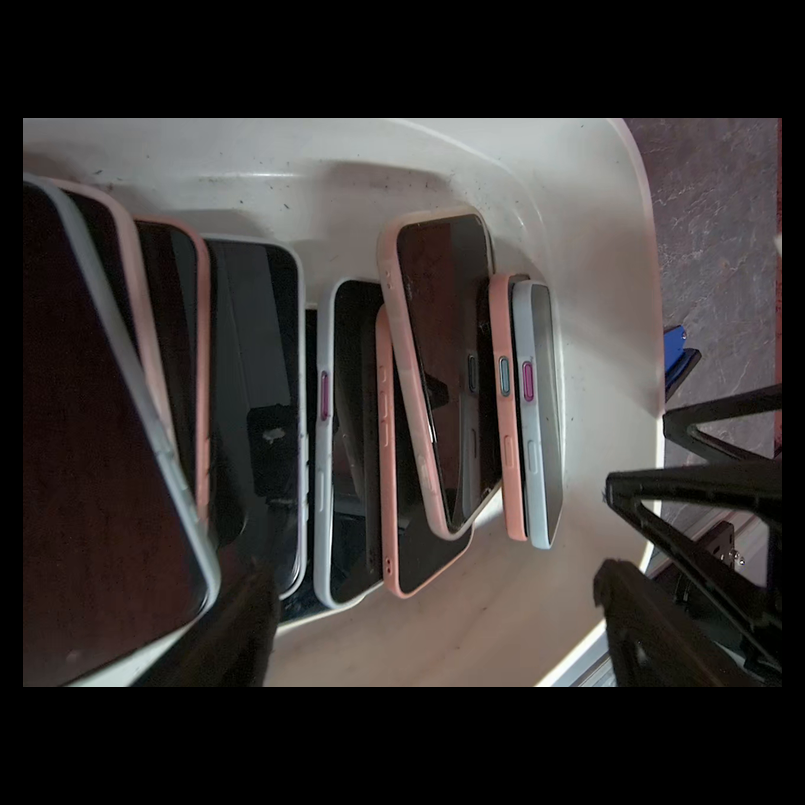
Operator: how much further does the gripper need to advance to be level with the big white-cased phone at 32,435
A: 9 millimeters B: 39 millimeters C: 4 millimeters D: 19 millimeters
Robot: B
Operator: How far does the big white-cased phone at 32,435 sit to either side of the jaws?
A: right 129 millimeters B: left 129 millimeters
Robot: B
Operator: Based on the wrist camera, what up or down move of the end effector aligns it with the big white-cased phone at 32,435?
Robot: Up 11 millimeters.
